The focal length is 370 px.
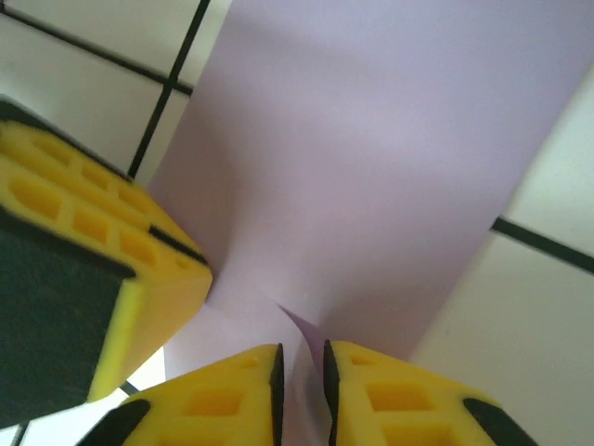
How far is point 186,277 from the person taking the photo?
94mm

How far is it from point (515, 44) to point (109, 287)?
0.111m

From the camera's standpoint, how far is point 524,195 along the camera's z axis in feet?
0.295

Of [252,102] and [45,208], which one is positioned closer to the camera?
[45,208]

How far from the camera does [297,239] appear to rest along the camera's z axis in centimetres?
10.8

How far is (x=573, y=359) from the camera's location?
8.5cm

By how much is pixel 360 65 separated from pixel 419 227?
49mm

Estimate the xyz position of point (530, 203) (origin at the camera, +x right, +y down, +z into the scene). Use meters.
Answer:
(0.058, -0.006, 0.089)

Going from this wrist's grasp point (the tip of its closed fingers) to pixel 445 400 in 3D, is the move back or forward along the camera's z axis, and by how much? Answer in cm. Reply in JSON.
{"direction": "back", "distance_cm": 3.1}

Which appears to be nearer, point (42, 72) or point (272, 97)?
point (272, 97)

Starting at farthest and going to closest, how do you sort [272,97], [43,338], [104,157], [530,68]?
[104,157]
[272,97]
[530,68]
[43,338]

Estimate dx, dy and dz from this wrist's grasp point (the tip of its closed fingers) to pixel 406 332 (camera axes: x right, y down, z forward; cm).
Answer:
(2.7, -0.6, 0.4)

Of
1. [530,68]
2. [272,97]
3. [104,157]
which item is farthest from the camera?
[104,157]

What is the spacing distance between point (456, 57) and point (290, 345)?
0.092 m

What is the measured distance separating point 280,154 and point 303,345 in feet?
0.186

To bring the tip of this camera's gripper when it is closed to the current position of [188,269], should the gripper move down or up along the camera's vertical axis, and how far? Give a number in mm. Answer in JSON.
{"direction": "up", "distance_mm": 23}

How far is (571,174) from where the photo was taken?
87 millimetres

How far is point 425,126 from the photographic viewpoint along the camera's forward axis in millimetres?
98

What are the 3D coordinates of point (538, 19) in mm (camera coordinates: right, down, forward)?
(60, -52, 91)

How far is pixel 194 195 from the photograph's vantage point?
12.0 centimetres

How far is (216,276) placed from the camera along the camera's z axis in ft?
0.382

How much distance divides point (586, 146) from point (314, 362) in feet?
0.290

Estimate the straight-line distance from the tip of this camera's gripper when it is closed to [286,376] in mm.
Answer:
18

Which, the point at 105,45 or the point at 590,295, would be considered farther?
the point at 105,45

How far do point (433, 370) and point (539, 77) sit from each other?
78mm

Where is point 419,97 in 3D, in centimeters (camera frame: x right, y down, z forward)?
(3.3, -3.5, 9.9)

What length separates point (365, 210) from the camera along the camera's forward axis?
4.03 inches
